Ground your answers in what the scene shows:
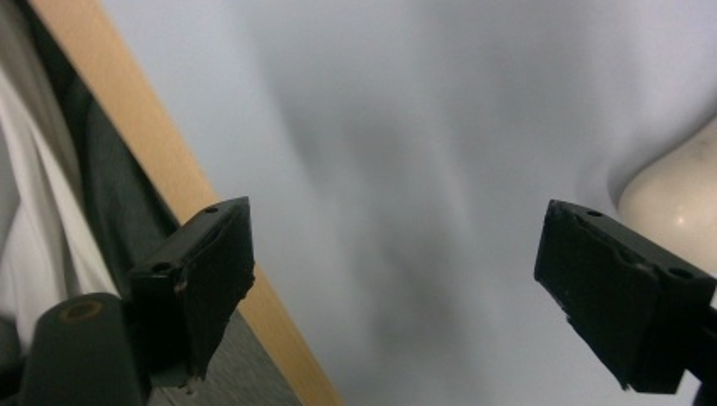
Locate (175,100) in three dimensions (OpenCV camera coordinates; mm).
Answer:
(-71, -39, 142)

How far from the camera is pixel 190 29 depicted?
0.437ft

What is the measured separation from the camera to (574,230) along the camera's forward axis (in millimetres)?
80

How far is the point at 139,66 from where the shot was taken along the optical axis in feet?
0.449

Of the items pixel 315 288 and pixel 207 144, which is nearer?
pixel 207 144

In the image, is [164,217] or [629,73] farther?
[164,217]

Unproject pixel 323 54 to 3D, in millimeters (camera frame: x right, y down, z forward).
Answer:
(-13, -55, 137)

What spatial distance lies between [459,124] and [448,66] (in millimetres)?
22

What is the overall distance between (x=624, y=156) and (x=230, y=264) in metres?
0.161

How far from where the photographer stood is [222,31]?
0.134 metres

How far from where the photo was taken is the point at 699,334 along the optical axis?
0.198 ft

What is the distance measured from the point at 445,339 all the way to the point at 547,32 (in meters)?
0.143

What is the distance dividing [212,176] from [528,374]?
18.6cm

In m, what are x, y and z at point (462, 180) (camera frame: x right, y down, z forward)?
(0.044, -0.009, 0.155)

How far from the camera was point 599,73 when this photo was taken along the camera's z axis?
140mm

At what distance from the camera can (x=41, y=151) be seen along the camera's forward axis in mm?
176

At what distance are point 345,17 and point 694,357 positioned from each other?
0.132 metres

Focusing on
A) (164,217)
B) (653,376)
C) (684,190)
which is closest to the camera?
(653,376)

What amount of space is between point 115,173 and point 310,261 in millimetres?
118

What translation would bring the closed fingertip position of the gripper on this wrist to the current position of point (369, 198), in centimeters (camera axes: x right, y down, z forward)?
(-0.4, -0.8, 4.5)

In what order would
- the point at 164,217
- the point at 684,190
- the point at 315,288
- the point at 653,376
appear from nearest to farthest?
the point at 653,376, the point at 684,190, the point at 315,288, the point at 164,217

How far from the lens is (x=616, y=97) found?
0.144 metres

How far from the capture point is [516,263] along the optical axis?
0.170 metres

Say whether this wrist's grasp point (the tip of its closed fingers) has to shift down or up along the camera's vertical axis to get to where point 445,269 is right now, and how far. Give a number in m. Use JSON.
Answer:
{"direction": "down", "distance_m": 0.025}

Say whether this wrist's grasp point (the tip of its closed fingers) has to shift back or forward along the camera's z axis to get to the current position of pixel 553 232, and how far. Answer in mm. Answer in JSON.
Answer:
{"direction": "back", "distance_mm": 26}

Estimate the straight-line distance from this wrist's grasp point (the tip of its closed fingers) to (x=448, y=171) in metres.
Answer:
0.054
